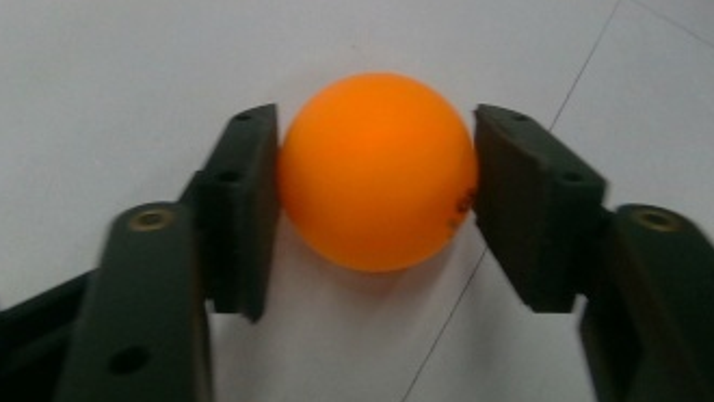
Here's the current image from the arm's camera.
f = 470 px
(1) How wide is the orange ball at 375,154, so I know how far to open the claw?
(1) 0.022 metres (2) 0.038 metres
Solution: 2
